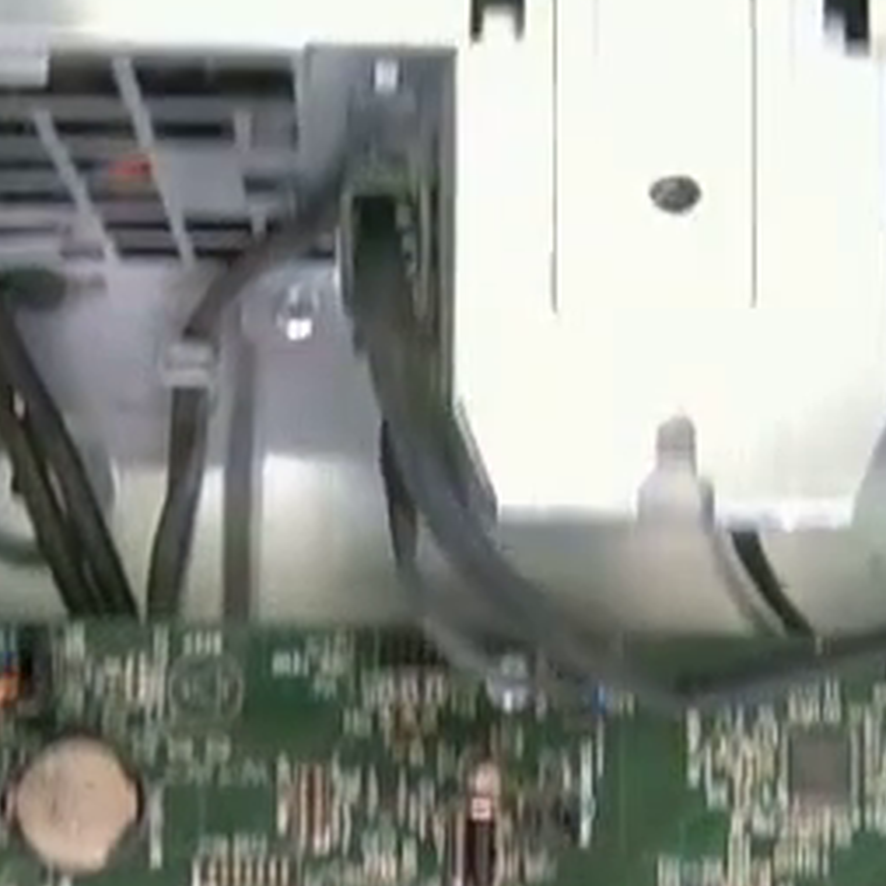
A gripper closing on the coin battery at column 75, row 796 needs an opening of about 0.02 m.
